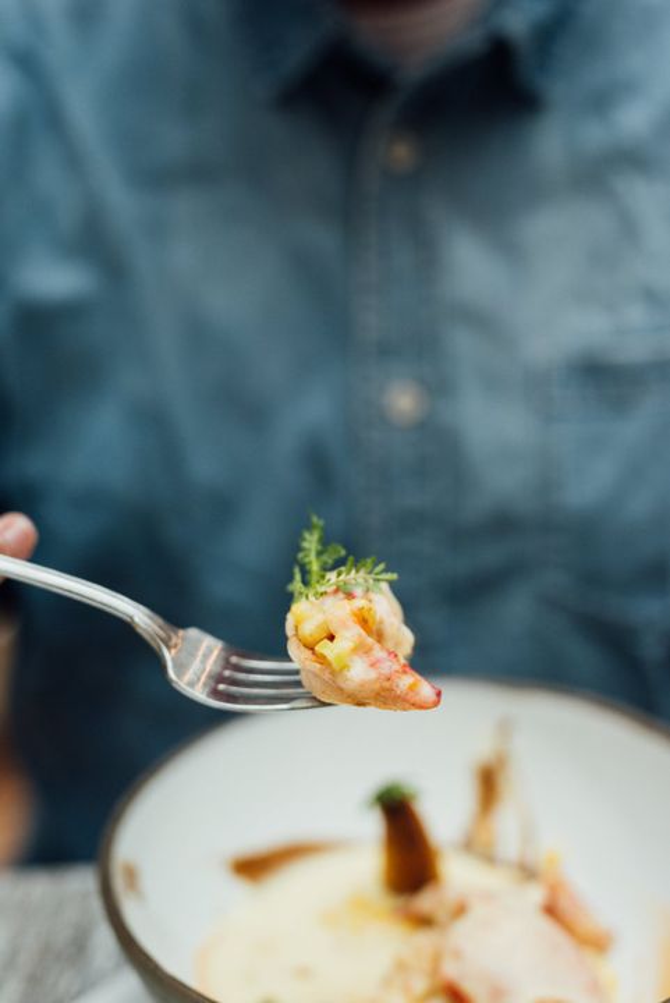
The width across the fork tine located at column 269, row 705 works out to 0.3 cm.
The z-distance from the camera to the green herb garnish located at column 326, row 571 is 47.7 cm.
